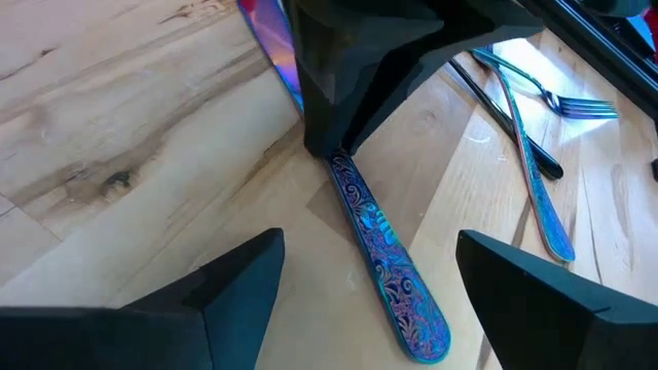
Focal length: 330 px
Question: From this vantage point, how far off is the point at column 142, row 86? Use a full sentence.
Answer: From the lens, the point at column 142, row 86 is about 11.6 cm away.

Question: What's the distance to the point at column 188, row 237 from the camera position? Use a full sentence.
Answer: The point at column 188, row 237 has a depth from the camera of 10.0 cm.

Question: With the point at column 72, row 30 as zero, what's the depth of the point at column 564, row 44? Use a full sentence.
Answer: From the viewpoint, the point at column 564, row 44 is farther than the point at column 72, row 30 by approximately 23.0 cm.

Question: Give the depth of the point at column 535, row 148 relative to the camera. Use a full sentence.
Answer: In this image, the depth of the point at column 535, row 148 is roughly 21.4 cm.

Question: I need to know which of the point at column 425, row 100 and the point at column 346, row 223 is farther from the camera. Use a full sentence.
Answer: Of the point at column 425, row 100 and the point at column 346, row 223, the camera is farther from the point at column 425, row 100.

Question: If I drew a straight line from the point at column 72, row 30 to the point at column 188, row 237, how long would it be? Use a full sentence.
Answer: Measured point to point, the point at column 72, row 30 and the point at column 188, row 237 are 8.6 cm apart.

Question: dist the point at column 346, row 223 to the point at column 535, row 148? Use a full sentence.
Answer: The vector from the point at column 346, row 223 to the point at column 535, row 148 has a length of 15.8 cm.

